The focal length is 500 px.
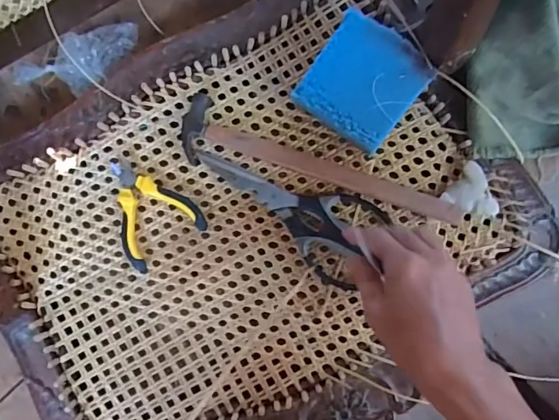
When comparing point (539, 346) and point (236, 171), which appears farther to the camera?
point (539, 346)

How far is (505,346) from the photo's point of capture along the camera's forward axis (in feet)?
3.96

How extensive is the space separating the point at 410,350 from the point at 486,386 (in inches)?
2.06

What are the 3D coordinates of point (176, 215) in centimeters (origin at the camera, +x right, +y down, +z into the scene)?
(-10.0, 0.5, 48.5)

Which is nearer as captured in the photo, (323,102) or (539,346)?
(323,102)

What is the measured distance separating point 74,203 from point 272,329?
22.8cm

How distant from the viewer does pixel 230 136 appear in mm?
482

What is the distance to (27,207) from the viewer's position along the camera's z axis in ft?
1.60

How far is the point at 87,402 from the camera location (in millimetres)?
487

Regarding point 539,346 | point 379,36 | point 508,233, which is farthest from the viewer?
point 539,346

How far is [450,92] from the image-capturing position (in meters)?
0.45

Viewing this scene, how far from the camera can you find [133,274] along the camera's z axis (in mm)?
487

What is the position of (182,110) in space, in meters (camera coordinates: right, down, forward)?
(-0.094, -0.096, 0.483)

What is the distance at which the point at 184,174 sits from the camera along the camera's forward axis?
19.10 inches

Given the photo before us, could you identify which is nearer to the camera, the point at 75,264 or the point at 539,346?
the point at 75,264

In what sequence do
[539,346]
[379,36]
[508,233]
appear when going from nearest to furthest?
1. [379,36]
2. [508,233]
3. [539,346]

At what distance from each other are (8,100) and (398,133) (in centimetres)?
41.8

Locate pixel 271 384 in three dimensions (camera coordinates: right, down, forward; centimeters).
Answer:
(-0.8, 16.9, 48.4)

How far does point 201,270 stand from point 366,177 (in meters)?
0.18

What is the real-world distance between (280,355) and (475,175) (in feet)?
0.82

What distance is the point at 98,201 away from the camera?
487mm

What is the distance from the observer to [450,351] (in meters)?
0.34

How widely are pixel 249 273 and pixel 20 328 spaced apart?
0.23 m
